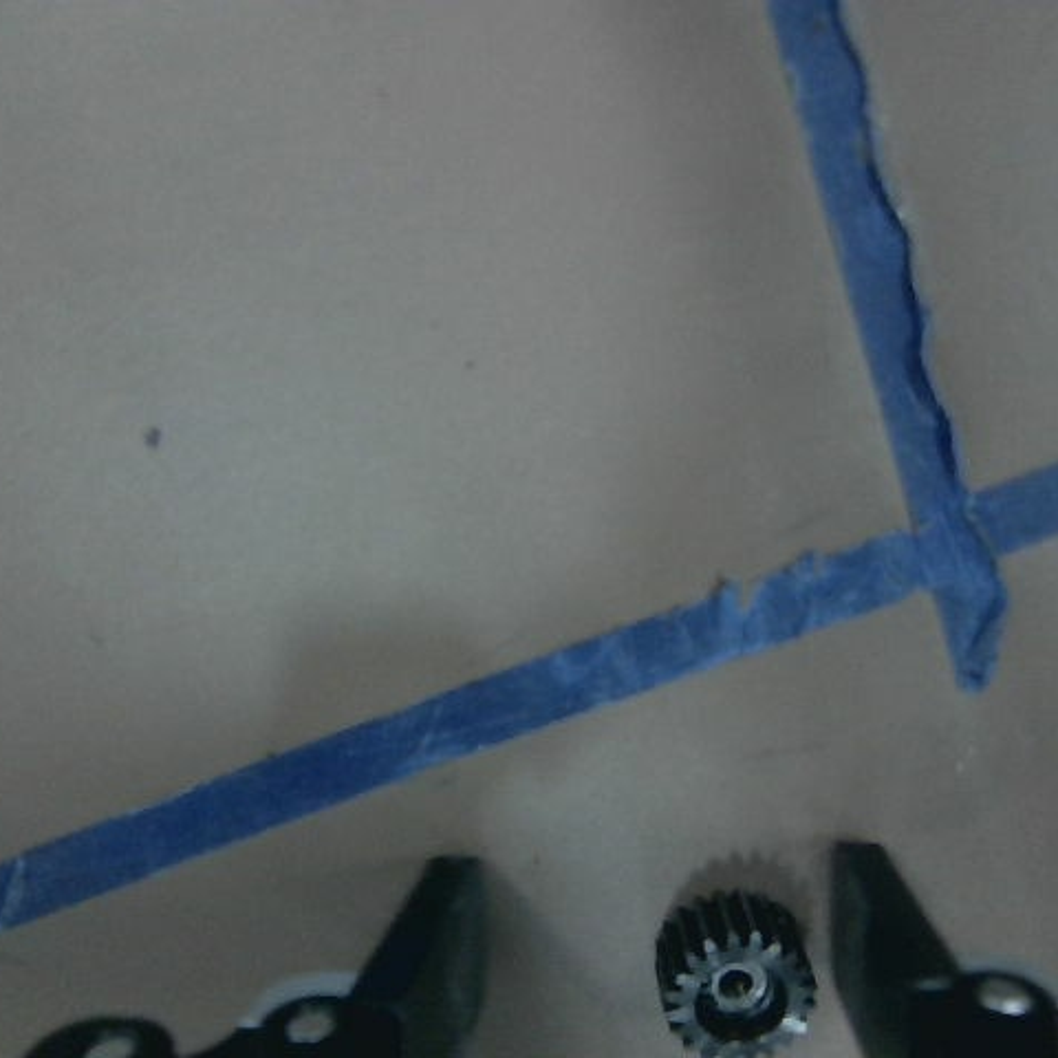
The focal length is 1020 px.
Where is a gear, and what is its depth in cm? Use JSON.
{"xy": [730, 959], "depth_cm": 14.3}
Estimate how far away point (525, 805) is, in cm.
14.5
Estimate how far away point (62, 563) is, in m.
0.133
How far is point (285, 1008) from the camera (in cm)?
14.9
